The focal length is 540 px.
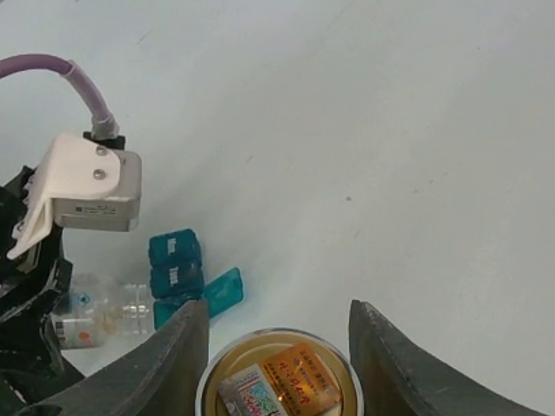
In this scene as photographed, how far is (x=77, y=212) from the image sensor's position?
0.271m

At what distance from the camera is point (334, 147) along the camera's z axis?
1.635 feet

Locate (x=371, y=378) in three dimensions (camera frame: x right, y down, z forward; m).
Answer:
(0.020, 0.036, 0.111)

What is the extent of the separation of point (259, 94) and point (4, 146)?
28.1cm

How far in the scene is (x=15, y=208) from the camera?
279 millimetres

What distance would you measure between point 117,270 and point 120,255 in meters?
0.015

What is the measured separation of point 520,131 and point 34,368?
0.429 metres

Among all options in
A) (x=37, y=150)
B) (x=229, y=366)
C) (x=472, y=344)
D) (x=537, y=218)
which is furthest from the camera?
(x=37, y=150)

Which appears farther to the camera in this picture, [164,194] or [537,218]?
[164,194]

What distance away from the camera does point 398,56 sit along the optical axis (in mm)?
552

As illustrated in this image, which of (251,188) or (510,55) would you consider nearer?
(251,188)

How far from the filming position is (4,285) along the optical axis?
286 mm

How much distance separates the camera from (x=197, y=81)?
23.03 inches

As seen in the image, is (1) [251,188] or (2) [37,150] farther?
(2) [37,150]

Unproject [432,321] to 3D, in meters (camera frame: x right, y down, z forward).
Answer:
(0.115, 0.084, 0.386)

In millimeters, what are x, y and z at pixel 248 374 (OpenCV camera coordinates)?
(-7, 39, 121)

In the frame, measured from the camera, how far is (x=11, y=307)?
0.291 metres

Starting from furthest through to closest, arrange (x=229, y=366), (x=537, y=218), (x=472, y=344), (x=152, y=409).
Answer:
1. (x=537, y=218)
2. (x=472, y=344)
3. (x=229, y=366)
4. (x=152, y=409)

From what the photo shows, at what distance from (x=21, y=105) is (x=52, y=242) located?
39.7cm

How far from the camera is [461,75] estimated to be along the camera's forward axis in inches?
20.58

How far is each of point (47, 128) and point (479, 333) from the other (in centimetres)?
47.9

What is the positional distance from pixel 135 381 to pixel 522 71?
0.520m

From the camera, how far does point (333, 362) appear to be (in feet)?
0.407
